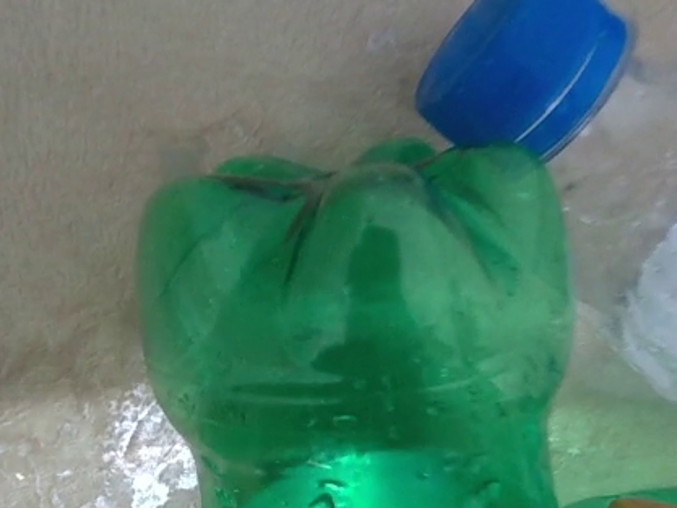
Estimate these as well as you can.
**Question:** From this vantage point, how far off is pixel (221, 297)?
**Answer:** 0.075 metres

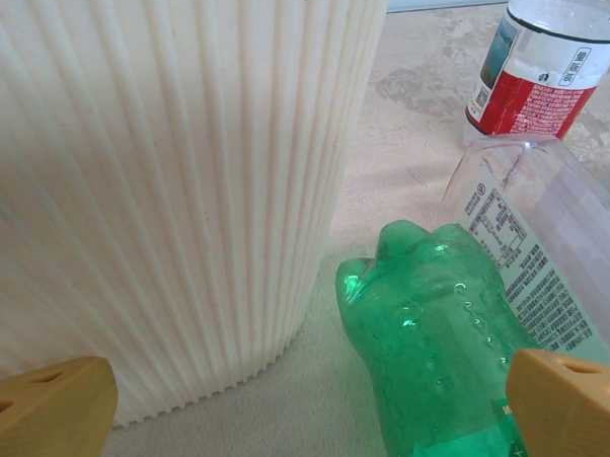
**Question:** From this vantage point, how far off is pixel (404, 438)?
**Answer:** 0.120 metres

